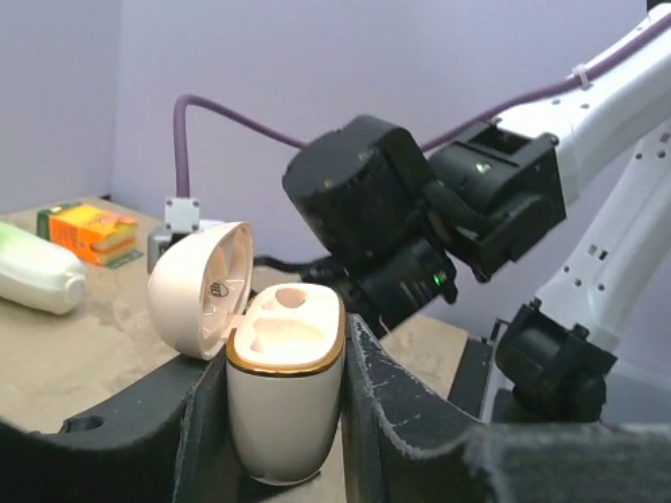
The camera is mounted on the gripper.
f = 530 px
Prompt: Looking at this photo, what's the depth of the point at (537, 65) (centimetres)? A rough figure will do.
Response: 67 centimetres

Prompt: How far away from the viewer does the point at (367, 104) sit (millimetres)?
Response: 760 millimetres

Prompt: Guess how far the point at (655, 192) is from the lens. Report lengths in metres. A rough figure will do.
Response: 0.42 metres

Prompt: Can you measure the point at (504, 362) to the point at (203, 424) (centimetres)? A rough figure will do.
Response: 43 centimetres

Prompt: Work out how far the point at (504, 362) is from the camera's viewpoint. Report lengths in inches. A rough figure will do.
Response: 19 inches

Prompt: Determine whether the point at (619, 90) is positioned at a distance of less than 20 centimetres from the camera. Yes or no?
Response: no

